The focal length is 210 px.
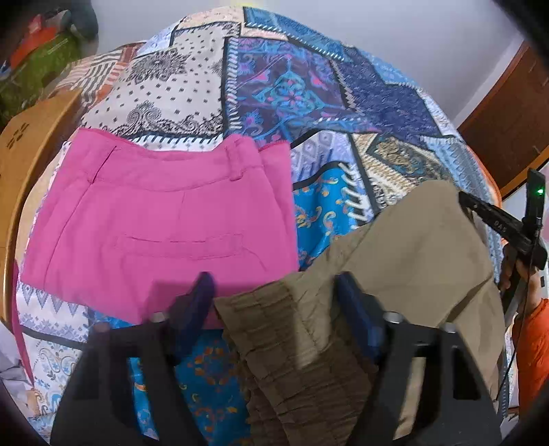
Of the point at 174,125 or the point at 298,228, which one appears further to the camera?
the point at 174,125

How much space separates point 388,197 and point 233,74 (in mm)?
278

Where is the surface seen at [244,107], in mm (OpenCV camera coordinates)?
(-40, -146, 241)

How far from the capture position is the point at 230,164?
0.17 metres

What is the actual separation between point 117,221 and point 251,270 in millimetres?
120

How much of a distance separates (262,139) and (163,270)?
15.5 centimetres

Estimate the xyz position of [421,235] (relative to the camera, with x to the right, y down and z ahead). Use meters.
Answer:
(0.084, 0.008, 0.100)

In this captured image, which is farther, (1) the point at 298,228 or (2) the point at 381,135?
(2) the point at 381,135

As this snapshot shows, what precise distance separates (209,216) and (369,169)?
0.431 ft

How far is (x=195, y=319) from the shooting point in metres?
0.07

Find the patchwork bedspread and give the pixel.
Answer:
(285,86)

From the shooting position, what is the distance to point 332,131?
17.3 cm

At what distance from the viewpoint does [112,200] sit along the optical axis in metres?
0.14

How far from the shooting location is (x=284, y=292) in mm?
98

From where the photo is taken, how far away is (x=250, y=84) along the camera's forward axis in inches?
10.30

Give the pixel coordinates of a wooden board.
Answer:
(24, 144)

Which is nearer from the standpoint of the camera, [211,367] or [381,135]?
[211,367]

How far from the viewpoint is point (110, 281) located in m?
0.12

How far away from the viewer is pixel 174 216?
0.16 m
